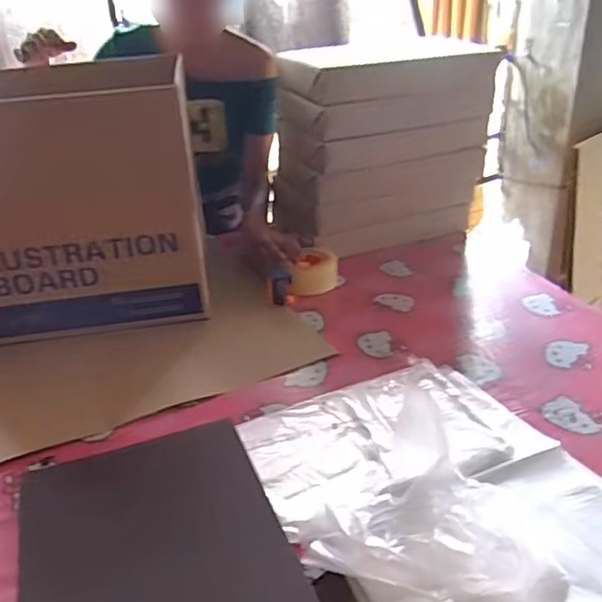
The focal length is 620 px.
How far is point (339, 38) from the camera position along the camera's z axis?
219.6 centimetres

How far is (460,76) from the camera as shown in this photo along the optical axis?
1.33 meters

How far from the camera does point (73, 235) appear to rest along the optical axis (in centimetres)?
103.3

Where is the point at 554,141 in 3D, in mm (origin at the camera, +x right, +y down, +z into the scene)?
(848, -534, 2118)

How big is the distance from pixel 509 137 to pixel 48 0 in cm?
163.7

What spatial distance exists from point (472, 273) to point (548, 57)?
0.90 m

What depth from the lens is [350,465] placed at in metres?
0.76

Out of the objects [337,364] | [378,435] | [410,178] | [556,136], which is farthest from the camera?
[556,136]

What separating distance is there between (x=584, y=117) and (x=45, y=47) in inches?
72.15

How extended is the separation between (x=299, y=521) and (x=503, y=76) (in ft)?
6.90

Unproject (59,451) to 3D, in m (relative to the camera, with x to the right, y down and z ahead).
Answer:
(-0.327, 0.204, 0.829)

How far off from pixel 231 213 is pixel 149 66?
0.36 meters

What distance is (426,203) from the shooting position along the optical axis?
1372 millimetres

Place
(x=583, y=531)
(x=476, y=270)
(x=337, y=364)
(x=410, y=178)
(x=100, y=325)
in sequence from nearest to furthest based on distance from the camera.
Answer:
(x=583, y=531) → (x=337, y=364) → (x=100, y=325) → (x=410, y=178) → (x=476, y=270)

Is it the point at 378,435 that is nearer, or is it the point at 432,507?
the point at 432,507

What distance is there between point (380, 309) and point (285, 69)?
551 mm

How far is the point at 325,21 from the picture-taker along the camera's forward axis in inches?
85.48

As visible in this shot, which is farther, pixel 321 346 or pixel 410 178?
pixel 410 178

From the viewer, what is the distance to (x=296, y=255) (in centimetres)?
126.1

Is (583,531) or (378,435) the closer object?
(583,531)

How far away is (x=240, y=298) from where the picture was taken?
1.19 m

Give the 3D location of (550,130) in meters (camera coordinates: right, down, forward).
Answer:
(0.839, -0.572, 2.131)

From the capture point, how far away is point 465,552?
1.997 feet
